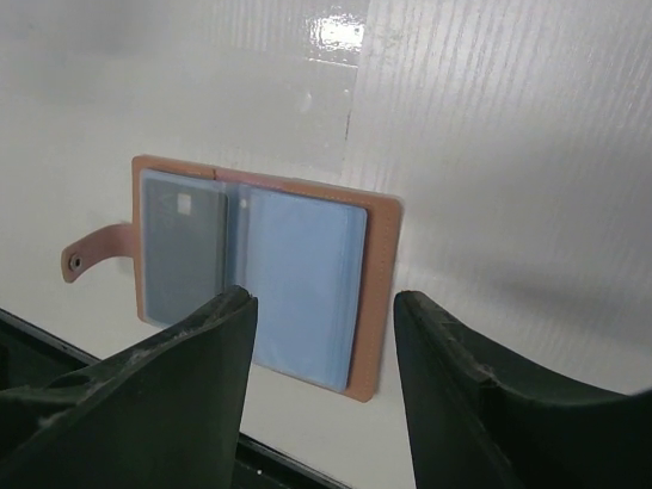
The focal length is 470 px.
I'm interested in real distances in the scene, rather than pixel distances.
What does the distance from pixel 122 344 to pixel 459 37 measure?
273 millimetres

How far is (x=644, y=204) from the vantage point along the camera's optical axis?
6.81 inches

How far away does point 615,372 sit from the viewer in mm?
190

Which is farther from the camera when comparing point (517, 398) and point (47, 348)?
point (47, 348)

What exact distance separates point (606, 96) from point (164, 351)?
17.4cm

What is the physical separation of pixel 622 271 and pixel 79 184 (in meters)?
0.299

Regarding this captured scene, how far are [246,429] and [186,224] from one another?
12.8 centimetres

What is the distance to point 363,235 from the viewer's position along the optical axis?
217 millimetres

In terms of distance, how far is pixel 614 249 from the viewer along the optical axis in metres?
0.181

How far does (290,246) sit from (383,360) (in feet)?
0.241

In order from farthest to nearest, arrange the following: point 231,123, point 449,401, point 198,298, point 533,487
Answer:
point 198,298
point 231,123
point 449,401
point 533,487

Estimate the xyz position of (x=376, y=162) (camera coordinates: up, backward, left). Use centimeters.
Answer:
(3.7, -21.3, -2.3)

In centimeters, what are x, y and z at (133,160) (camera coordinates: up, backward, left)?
(4.9, -27.1, 11.2)

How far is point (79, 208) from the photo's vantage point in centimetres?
30.1

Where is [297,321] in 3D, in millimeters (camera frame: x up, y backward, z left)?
(-40, -242, 14)

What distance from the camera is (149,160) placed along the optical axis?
10.44 inches

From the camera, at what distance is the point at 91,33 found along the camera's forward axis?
26.5cm

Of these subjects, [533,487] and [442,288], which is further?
[442,288]

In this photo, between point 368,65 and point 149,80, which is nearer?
point 368,65

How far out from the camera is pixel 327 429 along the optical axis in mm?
258

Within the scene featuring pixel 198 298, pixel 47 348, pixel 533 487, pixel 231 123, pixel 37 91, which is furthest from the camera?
pixel 47 348

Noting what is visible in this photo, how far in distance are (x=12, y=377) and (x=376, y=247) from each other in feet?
1.099

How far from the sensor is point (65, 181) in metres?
0.301
